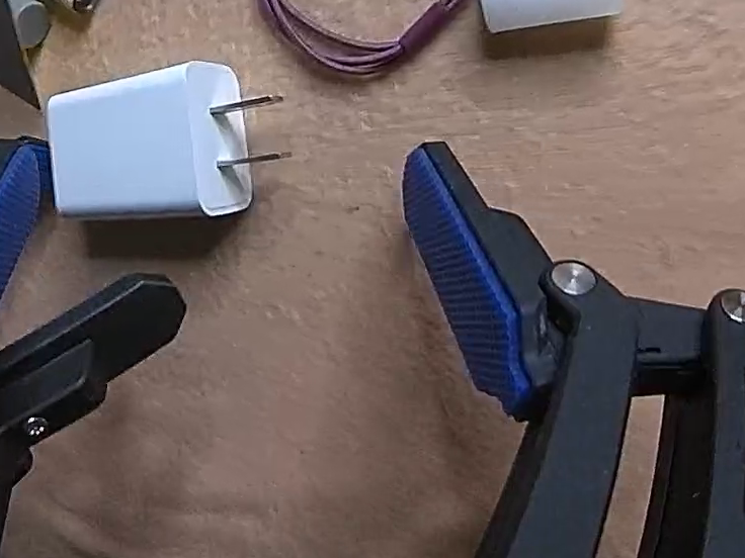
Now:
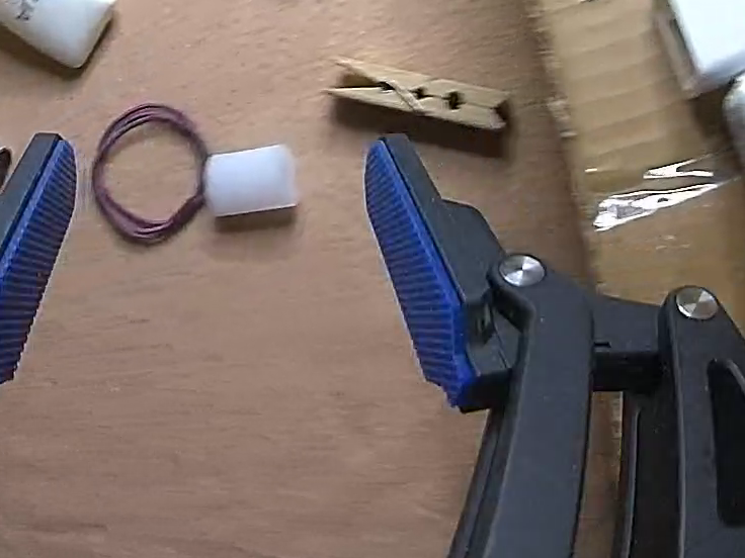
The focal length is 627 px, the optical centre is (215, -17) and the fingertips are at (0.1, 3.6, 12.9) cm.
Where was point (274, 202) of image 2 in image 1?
[587, 7]
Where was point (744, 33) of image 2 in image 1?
out of view
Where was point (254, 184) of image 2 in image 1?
out of view
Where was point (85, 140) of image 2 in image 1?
out of view
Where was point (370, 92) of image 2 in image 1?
out of view
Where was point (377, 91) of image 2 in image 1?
out of view
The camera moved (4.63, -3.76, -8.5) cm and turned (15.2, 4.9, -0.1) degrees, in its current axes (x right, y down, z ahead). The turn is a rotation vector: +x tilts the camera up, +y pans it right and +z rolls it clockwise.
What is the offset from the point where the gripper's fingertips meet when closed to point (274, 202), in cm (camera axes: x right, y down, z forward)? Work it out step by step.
In image 1: (587, 7)
Lens distortion: too large to triangulate
Estimated depth ≈ 19.3 cm
Right of the camera ≈ 1.9 cm
Down from the camera ≈ 7.1 cm
Offset = (right, down, depth) - fingertips = (1.9, 7.1, 19.3) - (0.1, 3.6, 12.9) = (1.8, 3.5, 6.4) cm
Would the fingertips close on that exact spot? no
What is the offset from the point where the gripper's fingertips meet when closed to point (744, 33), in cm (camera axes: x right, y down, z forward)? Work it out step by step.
In image 1: out of view, so can't triangulate
Estimated depth ≈ 12.2 cm
Right of the camera ≈ 14.1 cm
Down from the camera ≈ 1.3 cm
Offset = (right, down, depth) - fingertips = (14.1, 1.3, 12.2) - (0.1, 3.6, 12.9) = (14.0, -2.3, -0.7) cm
Would the fingertips close on that exact spot? no
